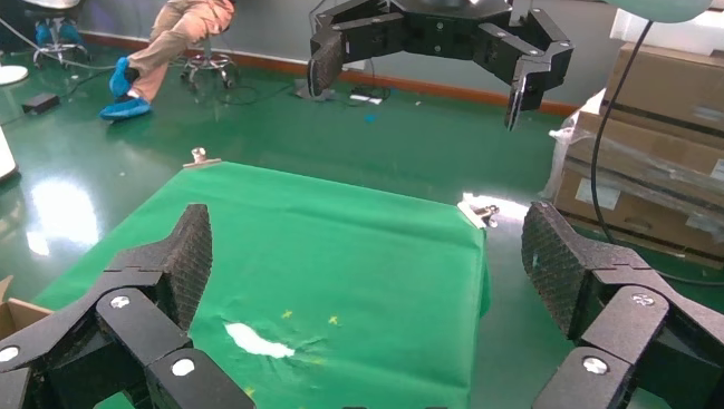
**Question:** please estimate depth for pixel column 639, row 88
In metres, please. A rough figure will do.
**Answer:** 1.7 meters.

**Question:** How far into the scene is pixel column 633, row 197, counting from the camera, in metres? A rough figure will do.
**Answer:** 1.9 meters.

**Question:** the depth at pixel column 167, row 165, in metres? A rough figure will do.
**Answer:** 2.3 meters.

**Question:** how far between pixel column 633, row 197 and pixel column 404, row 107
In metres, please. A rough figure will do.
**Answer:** 1.5 meters.

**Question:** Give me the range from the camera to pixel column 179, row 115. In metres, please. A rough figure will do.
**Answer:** 2.8 meters.

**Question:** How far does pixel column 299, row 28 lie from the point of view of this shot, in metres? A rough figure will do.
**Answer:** 3.3 meters.

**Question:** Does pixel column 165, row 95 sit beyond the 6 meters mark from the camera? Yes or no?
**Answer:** No.

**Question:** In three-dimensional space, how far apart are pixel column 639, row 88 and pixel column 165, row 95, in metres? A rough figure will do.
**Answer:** 2.6 meters.

